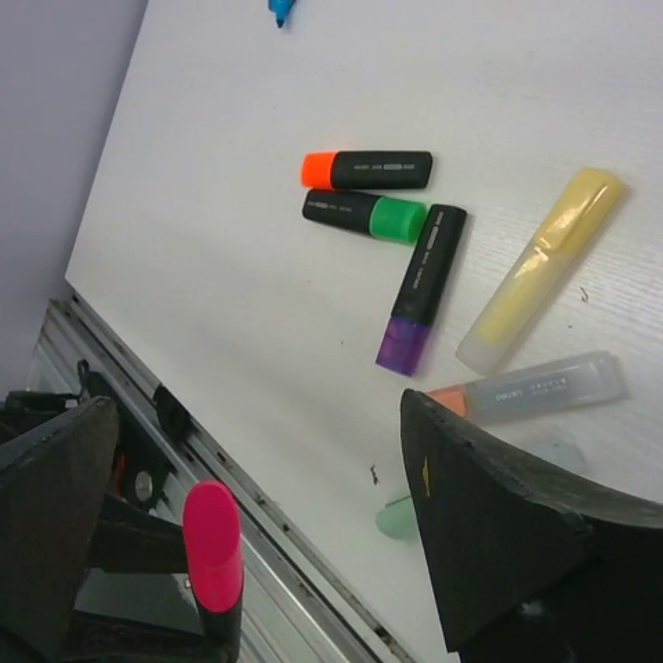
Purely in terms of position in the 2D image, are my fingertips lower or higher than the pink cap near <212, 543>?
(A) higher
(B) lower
A
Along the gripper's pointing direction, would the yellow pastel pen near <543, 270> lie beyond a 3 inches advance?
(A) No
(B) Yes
B
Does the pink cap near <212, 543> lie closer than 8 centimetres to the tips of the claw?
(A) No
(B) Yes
B
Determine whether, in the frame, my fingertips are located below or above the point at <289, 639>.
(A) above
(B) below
A
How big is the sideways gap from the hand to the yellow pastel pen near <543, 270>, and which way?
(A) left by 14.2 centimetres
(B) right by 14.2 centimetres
B
